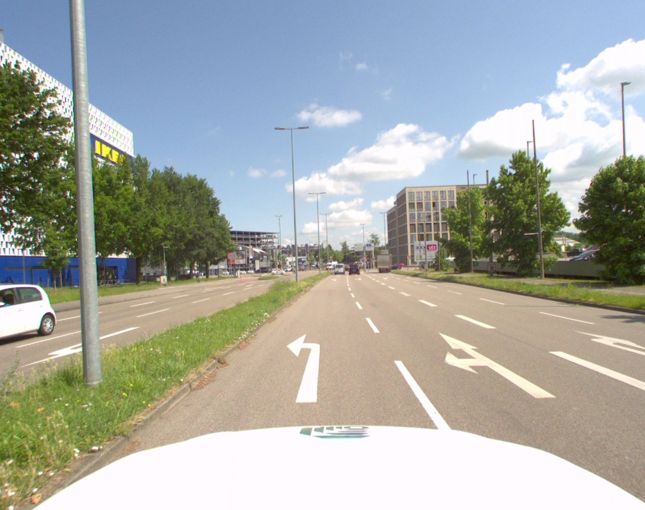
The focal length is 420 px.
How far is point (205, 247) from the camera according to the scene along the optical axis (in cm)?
6800

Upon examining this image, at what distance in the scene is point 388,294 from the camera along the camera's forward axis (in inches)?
932

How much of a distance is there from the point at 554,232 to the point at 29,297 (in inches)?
1324

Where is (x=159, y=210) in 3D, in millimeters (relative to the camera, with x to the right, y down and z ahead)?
(-21208, -5661, 55482)

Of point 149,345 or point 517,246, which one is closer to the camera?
point 149,345

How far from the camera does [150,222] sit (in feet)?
147

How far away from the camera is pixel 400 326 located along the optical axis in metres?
11.0

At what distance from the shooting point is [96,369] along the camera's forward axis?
16.4 feet

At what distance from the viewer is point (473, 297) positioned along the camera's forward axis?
20.9 meters

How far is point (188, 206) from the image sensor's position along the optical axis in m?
67.8

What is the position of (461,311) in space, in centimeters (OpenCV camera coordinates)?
(483, 193, 1454)

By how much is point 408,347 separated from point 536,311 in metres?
8.35

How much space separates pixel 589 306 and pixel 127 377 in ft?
53.3

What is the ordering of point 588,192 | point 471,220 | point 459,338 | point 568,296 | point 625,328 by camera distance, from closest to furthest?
1. point 459,338
2. point 625,328
3. point 568,296
4. point 588,192
5. point 471,220

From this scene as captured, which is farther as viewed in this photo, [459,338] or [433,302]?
[433,302]

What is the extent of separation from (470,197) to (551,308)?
3768 cm

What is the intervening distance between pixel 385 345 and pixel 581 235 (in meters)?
19.3

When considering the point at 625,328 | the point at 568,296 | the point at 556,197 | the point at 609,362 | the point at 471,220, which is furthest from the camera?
the point at 471,220

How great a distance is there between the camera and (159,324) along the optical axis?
12.8 m

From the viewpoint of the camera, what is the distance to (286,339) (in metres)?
9.19

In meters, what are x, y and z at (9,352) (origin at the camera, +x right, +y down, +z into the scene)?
(-6.84, 2.11, 9.29)

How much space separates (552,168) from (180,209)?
163 feet

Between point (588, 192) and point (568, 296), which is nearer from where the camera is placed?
point (568, 296)
